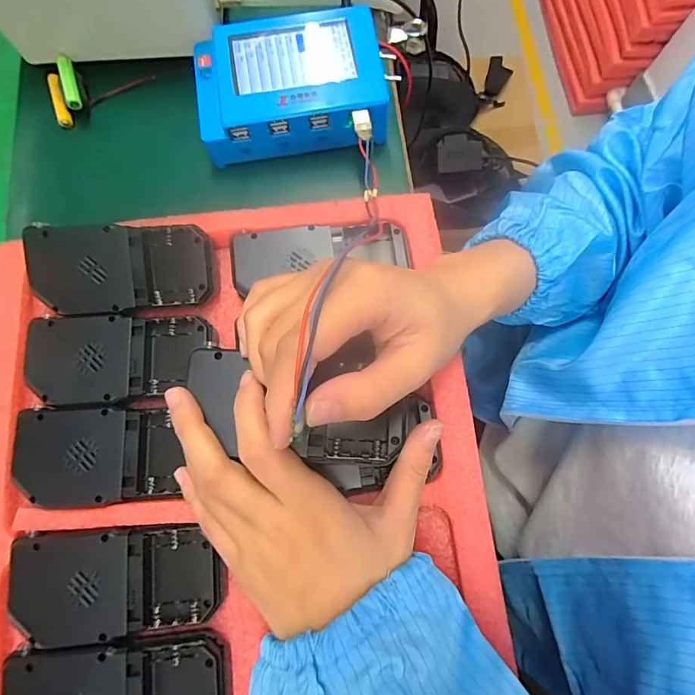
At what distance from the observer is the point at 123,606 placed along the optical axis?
0.788 feet

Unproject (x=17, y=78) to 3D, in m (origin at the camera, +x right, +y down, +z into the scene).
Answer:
(-0.274, -0.224, 0.357)

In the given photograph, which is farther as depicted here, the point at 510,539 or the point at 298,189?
the point at 510,539

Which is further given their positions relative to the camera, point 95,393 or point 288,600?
point 95,393

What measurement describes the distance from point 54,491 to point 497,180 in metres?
0.75

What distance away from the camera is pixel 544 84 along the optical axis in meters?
1.29

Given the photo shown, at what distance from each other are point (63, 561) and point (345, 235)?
0.853ft

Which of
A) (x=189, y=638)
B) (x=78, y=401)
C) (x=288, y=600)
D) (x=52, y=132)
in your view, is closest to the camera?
(x=288, y=600)

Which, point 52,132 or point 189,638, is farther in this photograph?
point 52,132

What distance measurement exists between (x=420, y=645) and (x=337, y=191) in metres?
0.31

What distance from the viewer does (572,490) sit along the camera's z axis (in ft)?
0.99

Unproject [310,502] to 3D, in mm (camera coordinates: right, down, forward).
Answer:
(-18, 75, 208)

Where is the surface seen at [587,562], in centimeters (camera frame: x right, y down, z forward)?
(14.8, 13.2, 26.4)

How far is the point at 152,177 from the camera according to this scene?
1.152 ft

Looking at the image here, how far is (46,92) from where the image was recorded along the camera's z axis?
0.35m

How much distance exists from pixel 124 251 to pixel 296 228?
11.2cm

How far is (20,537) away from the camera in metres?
0.25

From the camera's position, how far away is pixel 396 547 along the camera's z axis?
0.696 ft

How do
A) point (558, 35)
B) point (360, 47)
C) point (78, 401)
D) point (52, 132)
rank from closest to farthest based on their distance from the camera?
1. point (78, 401)
2. point (360, 47)
3. point (52, 132)
4. point (558, 35)

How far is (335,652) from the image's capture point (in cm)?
18.8

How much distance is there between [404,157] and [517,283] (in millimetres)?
151

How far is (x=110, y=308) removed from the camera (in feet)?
0.92

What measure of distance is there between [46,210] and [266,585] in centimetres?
32.0
